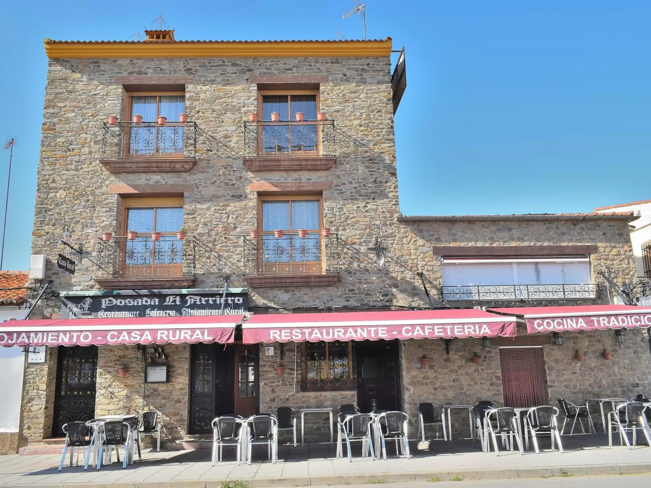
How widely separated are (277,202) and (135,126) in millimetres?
4456

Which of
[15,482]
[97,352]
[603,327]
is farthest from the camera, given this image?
[97,352]

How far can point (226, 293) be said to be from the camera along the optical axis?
12961 mm

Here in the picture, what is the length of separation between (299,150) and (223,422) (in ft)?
24.4

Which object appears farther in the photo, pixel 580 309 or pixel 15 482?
pixel 580 309

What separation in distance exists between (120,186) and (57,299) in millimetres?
3275

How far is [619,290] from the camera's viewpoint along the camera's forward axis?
13645mm

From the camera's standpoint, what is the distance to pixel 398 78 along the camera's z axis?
1616 centimetres

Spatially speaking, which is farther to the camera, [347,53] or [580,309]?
[347,53]

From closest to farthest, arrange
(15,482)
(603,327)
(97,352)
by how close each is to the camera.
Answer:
(15,482) → (603,327) → (97,352)

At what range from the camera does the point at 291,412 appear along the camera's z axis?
12321 millimetres

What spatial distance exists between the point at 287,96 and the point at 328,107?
1.34 meters

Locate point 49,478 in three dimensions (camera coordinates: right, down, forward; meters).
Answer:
(-4.99, 4.24, 9.44)

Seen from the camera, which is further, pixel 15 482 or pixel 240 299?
pixel 240 299

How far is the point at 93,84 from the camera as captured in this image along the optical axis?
14407 mm

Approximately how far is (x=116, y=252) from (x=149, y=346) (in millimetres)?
2559

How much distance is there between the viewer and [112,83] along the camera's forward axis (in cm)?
1444

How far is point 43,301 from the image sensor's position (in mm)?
12972

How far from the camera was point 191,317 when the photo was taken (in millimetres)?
11721

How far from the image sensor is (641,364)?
13.3m

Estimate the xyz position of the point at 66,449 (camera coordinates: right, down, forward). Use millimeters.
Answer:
(-5089, 4049, 10272)

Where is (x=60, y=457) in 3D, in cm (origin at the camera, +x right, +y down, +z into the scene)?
(-593, 477, 1169)

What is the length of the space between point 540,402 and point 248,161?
9647 mm
